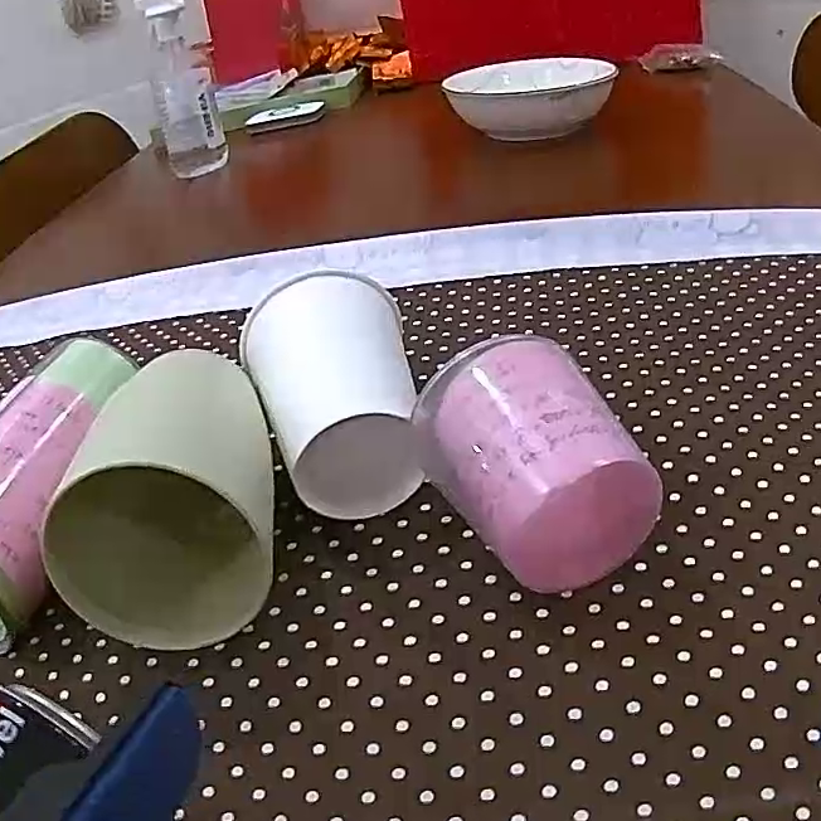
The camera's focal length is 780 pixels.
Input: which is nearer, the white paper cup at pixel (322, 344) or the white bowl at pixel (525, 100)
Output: the white paper cup
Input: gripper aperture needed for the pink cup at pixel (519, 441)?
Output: 5.7 centimeters
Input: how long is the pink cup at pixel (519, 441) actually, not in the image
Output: 8.8 centimeters
